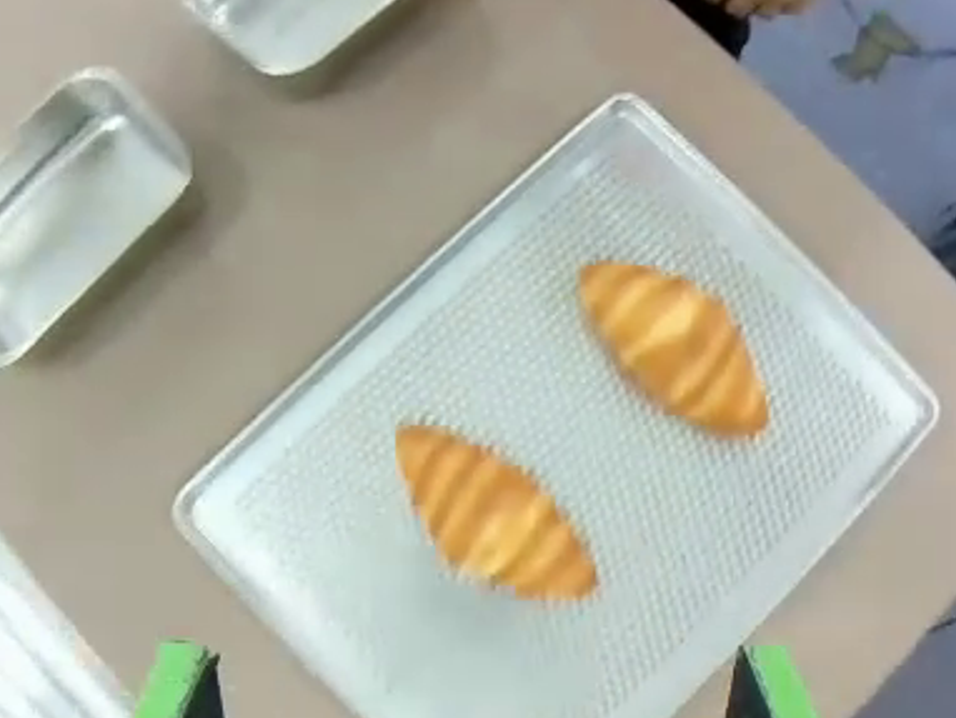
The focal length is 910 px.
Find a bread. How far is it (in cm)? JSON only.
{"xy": [489, 516], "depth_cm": 50.5}
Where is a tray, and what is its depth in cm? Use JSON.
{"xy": [511, 699], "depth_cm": 53.7}
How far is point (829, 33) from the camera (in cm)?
158.0
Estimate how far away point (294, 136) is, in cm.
58.4
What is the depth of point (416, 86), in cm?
59.0
